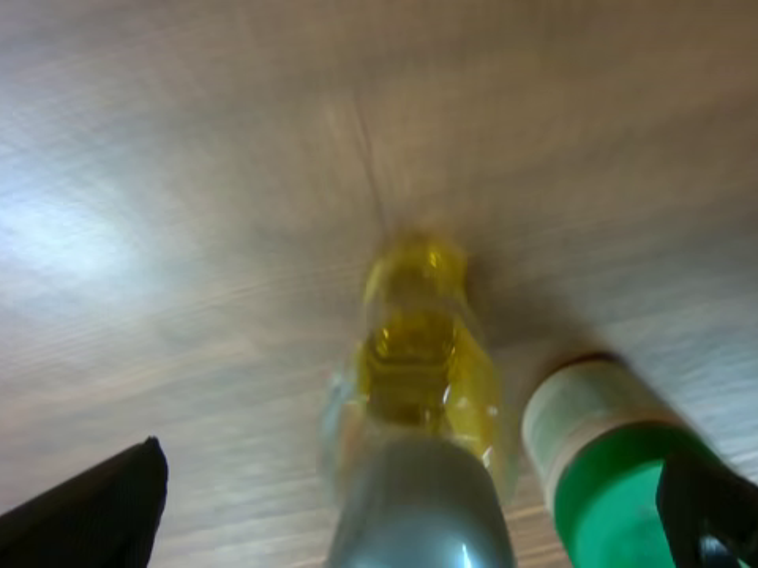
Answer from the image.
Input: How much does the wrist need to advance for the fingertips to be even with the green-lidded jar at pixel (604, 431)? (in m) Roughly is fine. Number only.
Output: 0.07
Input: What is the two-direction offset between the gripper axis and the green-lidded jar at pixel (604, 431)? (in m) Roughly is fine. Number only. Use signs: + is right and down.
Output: [0.07, 0.05]
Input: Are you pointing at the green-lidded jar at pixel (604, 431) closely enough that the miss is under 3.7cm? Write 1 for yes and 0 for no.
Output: 0
